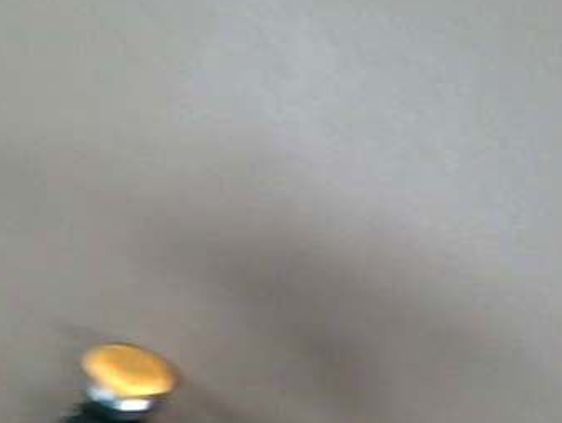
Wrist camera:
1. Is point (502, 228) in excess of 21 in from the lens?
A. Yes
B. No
B
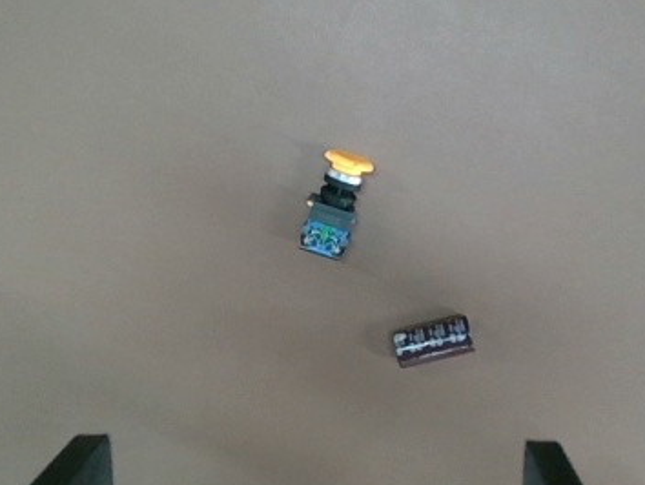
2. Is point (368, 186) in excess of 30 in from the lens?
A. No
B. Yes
A
